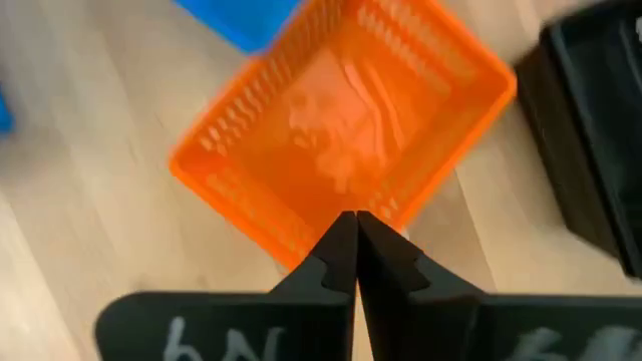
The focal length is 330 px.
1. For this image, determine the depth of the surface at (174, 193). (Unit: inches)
Depth: 8.3 in.
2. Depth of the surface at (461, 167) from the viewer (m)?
Close to 0.229 m.
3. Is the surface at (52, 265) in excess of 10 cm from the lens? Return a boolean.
True
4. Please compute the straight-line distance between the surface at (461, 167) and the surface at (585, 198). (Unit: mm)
That's roughly 72 mm.
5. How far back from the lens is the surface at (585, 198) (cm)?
Looks like 19.0 cm.
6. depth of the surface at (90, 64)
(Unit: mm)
The depth is 203 mm.
